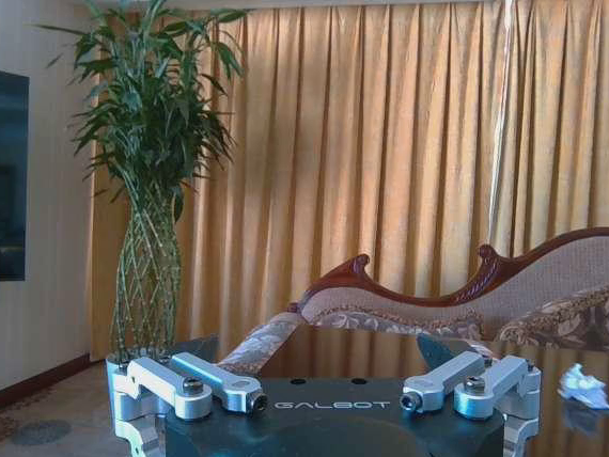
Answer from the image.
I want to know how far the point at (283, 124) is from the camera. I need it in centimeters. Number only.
257.7
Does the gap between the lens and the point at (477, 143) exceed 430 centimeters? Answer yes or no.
No.
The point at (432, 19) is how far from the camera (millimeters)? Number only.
2457
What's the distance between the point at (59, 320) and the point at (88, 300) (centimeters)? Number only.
26.6
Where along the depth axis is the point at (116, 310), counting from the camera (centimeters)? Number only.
190.0
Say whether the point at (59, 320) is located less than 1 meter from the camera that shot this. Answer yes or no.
No.
